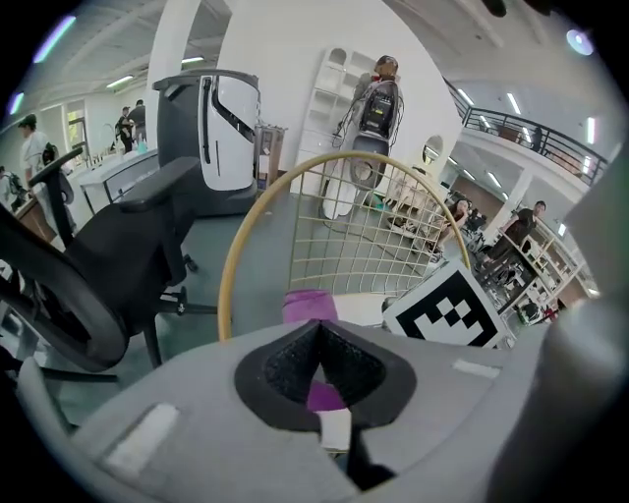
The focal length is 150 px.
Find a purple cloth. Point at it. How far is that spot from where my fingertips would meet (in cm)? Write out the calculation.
Where the fingertips would meet: pixel (326, 315), depth ≈ 11.0 cm
Purple cloth: pixel (302, 305), depth ≈ 17.6 cm
Forward = object depth - fingertip depth = 17.6 - 11.0 = 6.6 cm
Right of the fingertips ≈ -2.6 cm
Down from the fingertips ≈ 1.8 cm
Total distance = sqrt(forward^2 + right^2 + down^2) = sqrt(6.6^2 + (-2.6)^2 + 1.8^2) = 7.3 cm
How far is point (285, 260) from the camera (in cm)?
94.4
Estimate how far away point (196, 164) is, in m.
0.268
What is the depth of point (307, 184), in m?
1.663
